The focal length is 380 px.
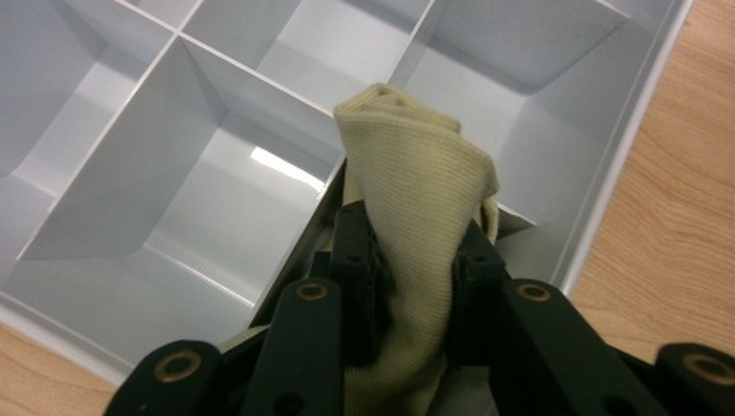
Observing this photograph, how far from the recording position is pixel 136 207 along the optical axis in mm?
135

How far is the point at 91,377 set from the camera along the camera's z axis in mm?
146

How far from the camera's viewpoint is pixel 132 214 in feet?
0.441

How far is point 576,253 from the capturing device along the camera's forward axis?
8.6 centimetres

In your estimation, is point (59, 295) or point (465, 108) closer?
point (59, 295)

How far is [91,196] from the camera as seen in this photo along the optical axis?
0.363 ft

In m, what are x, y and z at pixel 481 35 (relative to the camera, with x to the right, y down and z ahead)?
(0.049, -0.073, 0.160)

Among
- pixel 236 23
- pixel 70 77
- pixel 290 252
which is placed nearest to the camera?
pixel 290 252

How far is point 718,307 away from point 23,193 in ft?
0.976

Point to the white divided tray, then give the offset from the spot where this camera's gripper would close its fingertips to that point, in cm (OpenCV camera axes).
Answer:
[130,174], offset (-8.6, -1.7, 1.0)

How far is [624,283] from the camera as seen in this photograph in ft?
0.540

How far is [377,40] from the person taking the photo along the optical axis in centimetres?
17.3

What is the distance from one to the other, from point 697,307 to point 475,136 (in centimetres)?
12.4

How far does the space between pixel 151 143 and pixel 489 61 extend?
14.3 centimetres

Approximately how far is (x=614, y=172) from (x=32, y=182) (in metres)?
0.206

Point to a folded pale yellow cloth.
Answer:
(416, 200)

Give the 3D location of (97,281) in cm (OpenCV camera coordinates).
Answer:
(-8.0, 2.2, 11.2)

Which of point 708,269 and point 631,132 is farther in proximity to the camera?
point 708,269

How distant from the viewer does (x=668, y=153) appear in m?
0.176
